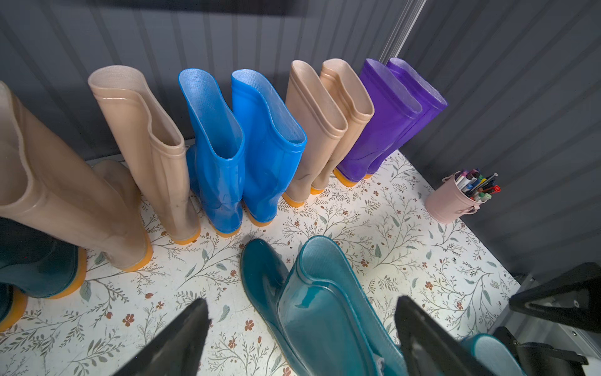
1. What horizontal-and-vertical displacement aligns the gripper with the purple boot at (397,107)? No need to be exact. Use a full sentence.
Before approaching the purple boot at (397,107), the arm must first move 0.19 m right and 0.03 m up.
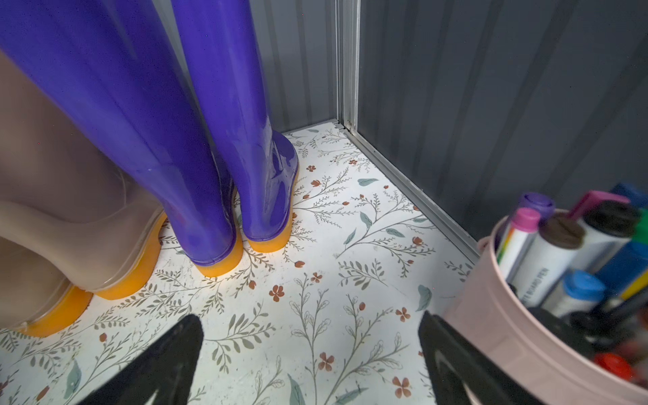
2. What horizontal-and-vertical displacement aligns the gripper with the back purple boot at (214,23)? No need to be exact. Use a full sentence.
Before approaching the back purple boot at (214,23), the arm must first move 0.05 m left and 0.11 m up.
